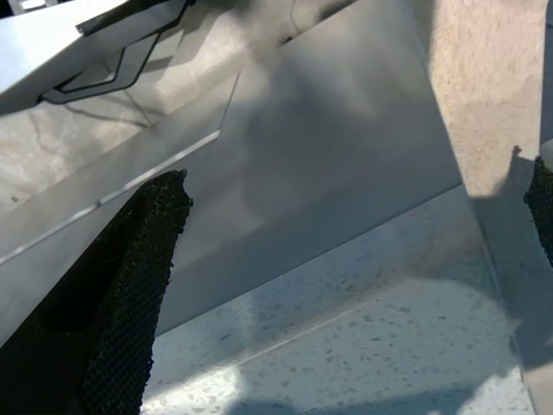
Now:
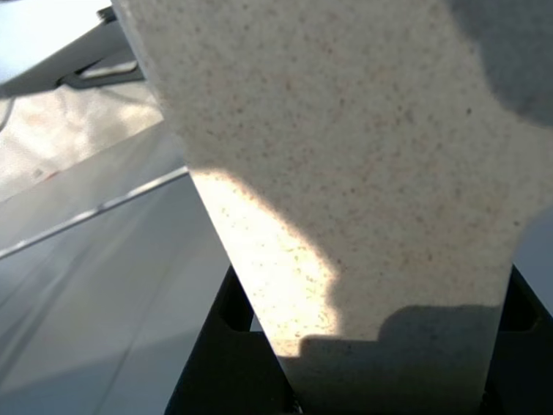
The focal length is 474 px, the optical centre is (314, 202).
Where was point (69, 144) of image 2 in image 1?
[44, 167]
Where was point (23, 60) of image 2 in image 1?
[5, 78]
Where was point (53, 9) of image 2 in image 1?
[33, 27]
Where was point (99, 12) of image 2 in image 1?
[78, 27]
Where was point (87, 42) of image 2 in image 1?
[69, 55]
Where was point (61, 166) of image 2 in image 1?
[37, 190]
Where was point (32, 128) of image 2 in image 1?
[5, 155]
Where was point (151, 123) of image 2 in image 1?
[126, 137]
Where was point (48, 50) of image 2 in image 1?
[29, 67]
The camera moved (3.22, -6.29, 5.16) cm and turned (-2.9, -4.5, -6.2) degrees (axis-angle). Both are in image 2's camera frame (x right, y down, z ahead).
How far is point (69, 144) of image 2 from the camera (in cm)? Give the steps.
Match in image 1: (44, 167)
Lens distortion: small
Corrected for the turn = (44, 167) rotated by (2.9, 4.5, 6.2) degrees = (96, 119)
Shift in x = 96 - 69 = 27 px
Pixels from centre = 96 - 314 = -218 px
Depth = (focal length * move right - pixels from centre * move ahead) / shift = (474 * 3.22 - (-218) * 5.16) / 27 = (1526.28 - (-1124.88)) / 27 = 2651.16 / 27 = 98.2 cm
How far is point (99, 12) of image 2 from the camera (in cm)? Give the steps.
Match in image 1: (78, 27)
Lens distortion: small
Corrected for the turn = (78, 27) rotated by (2.9, 4.5, 6.2) degrees = (139, -17)
Shift in x = 139 - 99 = 40 px
Pixels from centre = 139 - 314 = -175 px
Depth = (focal length * move right - pixels from centre * move ahead) / shift = (474 * 3.22 - (-175) * 5.16) / 40 = (1526.28 - (-903)) / 40 = 2429.28 / 40 = 60.7 cm
